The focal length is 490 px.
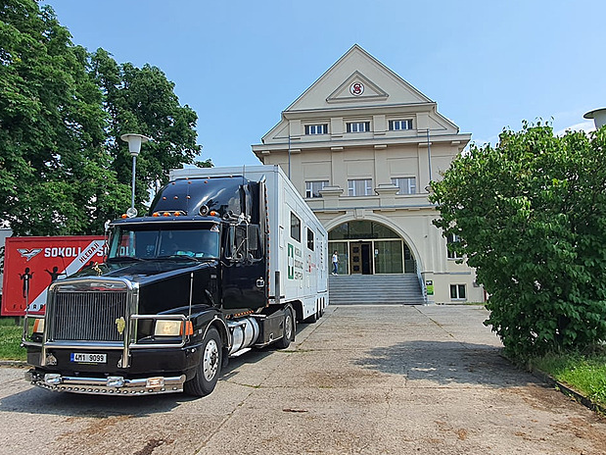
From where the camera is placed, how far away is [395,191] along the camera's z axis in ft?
104

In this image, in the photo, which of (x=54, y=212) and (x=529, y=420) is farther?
(x=54, y=212)

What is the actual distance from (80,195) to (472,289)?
22.3 meters

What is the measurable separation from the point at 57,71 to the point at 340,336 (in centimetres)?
1434

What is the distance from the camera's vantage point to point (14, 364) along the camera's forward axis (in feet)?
30.6

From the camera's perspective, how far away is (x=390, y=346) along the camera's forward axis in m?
11.6

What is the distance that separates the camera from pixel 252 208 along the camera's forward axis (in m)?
9.42

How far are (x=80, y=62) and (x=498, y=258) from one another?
22670 mm

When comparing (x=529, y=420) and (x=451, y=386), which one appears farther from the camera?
(x=451, y=386)

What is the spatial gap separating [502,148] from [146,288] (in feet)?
22.7

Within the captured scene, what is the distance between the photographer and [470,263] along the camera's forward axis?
9.23 m

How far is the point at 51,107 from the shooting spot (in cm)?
1869

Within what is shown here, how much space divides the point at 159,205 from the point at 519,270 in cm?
642

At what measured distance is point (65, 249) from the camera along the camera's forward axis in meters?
14.3

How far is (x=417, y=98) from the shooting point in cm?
3555

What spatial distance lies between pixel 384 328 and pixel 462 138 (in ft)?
73.5

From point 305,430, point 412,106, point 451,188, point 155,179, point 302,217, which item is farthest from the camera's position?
point 412,106

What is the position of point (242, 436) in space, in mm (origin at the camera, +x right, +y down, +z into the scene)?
(-641, 2209, 5177)

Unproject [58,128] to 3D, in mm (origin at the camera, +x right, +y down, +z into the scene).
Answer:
(-9658, -3883, 19348)

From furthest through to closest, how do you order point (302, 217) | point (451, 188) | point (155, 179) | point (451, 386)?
point (155, 179) → point (302, 217) → point (451, 188) → point (451, 386)

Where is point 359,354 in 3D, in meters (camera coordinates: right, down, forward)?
(1.22, 2.72, 10.51)

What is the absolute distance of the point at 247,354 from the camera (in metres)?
10.7

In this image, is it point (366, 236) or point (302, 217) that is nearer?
point (302, 217)
